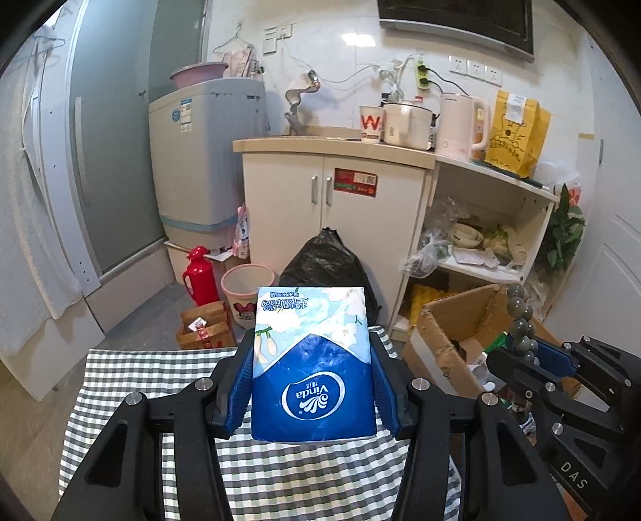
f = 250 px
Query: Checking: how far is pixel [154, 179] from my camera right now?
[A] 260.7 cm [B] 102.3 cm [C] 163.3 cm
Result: B
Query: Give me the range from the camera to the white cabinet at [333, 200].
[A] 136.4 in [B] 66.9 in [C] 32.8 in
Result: C
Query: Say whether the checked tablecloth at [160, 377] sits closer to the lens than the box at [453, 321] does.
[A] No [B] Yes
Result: B
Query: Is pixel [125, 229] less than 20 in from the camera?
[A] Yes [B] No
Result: B
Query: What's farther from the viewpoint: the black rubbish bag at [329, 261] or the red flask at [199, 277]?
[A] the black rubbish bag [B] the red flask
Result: B
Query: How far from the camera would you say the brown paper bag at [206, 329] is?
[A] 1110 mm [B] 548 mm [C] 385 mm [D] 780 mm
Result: D
